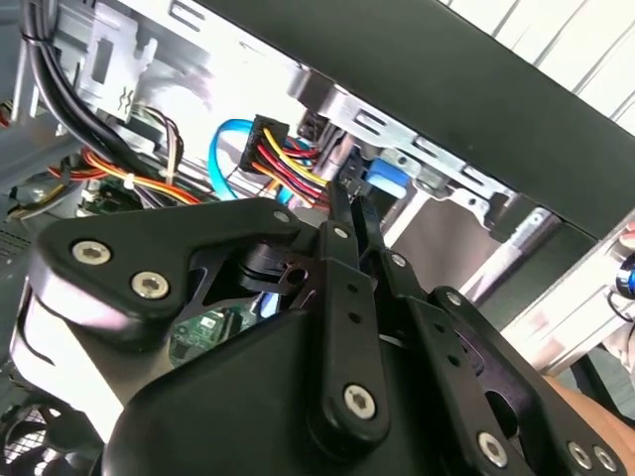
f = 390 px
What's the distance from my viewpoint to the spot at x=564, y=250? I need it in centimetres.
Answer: About 16 centimetres
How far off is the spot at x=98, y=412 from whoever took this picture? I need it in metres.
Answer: About 0.07 metres
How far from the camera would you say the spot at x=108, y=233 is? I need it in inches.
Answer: About 3 inches
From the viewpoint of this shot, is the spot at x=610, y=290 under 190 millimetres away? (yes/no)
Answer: No
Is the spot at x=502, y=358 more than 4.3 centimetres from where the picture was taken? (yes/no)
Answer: Yes
